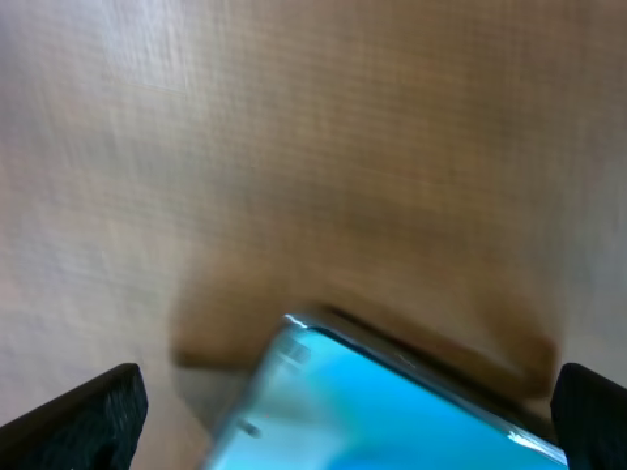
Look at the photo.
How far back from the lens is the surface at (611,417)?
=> 7.1 centimetres
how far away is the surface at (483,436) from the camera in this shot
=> 9.5 centimetres
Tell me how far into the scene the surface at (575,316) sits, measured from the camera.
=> 8.9 centimetres
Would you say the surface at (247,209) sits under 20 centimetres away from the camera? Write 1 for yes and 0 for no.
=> 1
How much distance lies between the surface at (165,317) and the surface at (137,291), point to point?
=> 0.9 centimetres
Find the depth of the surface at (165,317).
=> 10.5 centimetres
